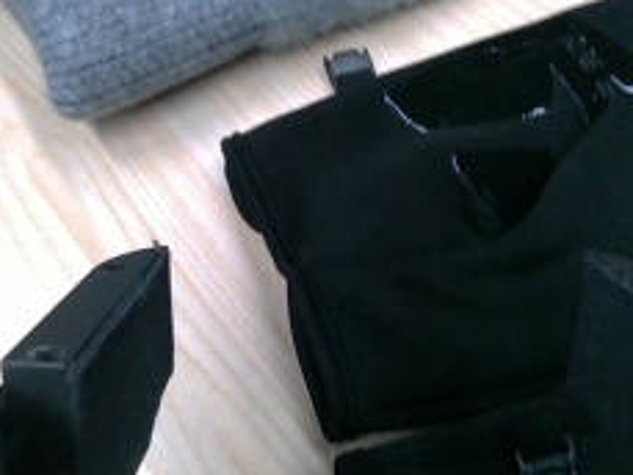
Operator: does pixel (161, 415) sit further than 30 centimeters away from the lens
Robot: No.
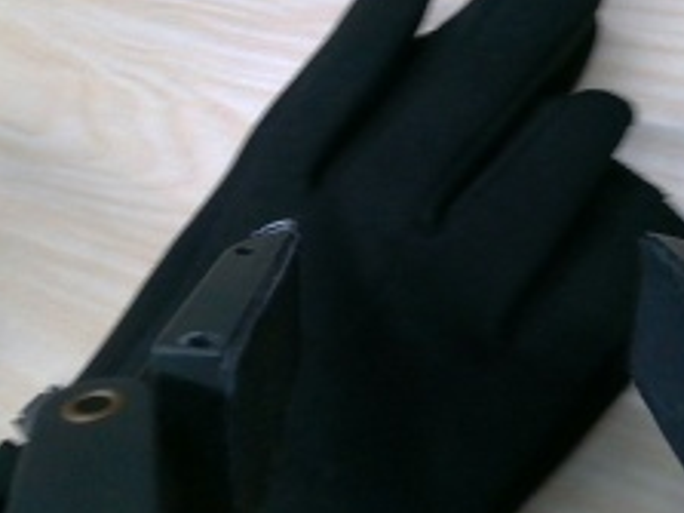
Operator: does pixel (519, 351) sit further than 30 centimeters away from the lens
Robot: No.
